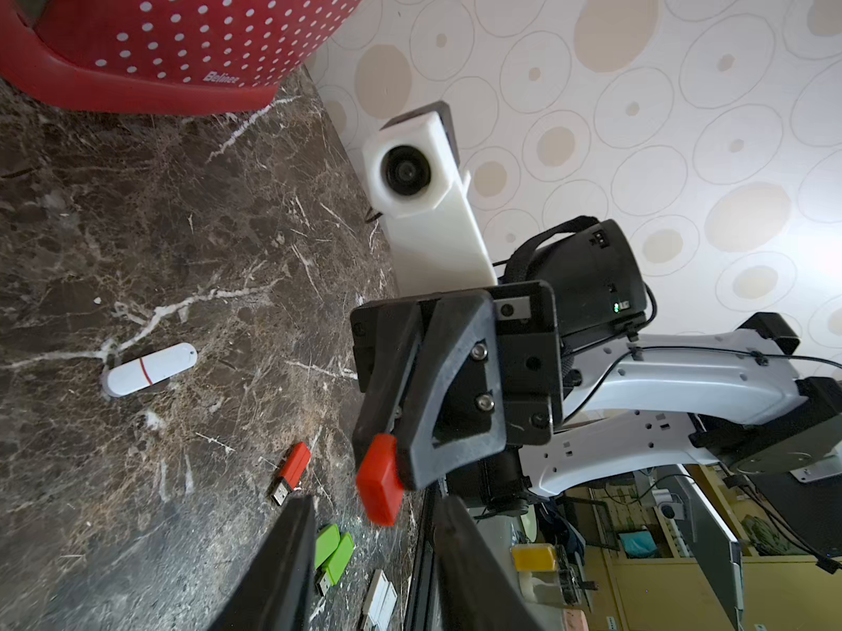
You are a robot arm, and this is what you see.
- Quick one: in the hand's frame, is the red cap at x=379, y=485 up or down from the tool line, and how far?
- Up by 0.007 metres
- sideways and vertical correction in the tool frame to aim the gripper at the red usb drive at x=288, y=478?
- Left by 0.070 metres, down by 0.157 metres
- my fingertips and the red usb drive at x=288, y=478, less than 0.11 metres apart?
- No
